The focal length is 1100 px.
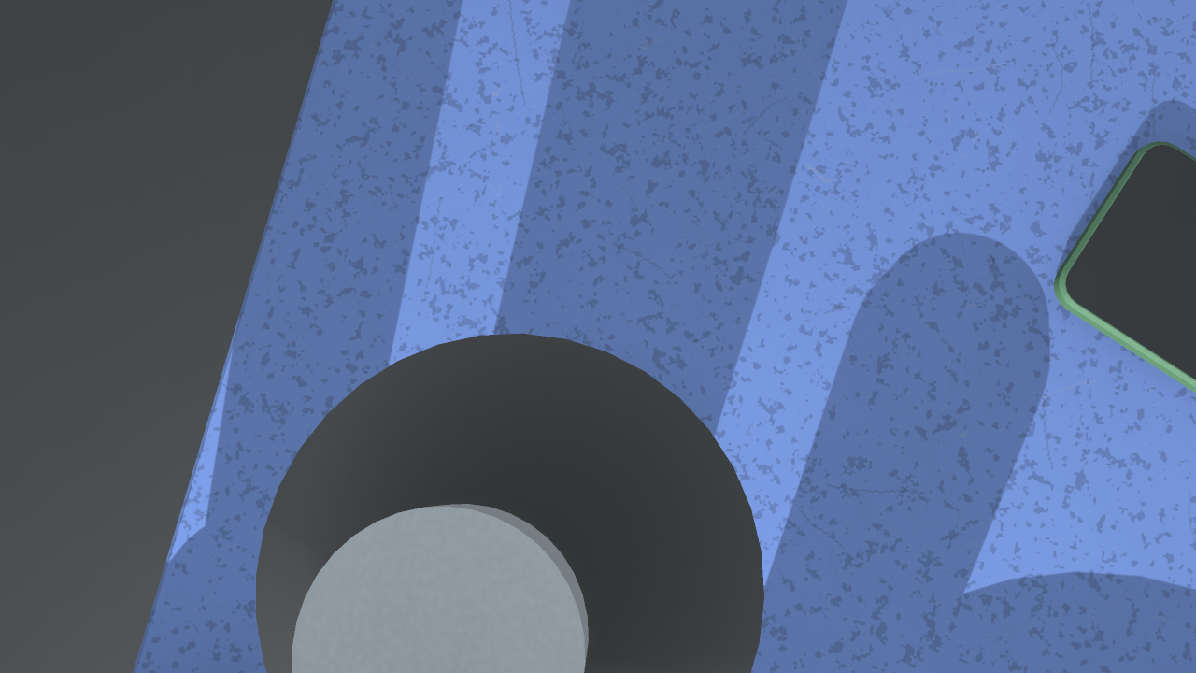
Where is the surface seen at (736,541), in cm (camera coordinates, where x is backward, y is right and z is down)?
(-18.2, 2.3, 3.4)

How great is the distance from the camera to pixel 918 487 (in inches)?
16.57

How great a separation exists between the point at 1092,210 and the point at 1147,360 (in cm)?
6.2

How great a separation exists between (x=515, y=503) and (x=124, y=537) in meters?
1.113

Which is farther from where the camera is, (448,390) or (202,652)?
(202,652)

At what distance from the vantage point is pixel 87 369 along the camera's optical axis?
3.779ft

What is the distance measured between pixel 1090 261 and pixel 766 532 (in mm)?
163

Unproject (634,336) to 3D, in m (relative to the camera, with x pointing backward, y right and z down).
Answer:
(-0.430, 0.014, 0.000)

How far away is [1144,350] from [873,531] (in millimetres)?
124

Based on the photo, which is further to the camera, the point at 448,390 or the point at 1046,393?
the point at 1046,393

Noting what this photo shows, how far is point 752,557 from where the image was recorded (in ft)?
0.611

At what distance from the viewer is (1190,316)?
420 millimetres

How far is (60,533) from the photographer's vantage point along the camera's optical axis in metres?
1.129

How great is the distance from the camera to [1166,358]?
418mm

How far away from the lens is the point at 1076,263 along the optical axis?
16.67 inches

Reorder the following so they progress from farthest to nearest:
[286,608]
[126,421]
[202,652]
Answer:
1. [126,421]
2. [202,652]
3. [286,608]

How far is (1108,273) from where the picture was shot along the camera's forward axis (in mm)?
423
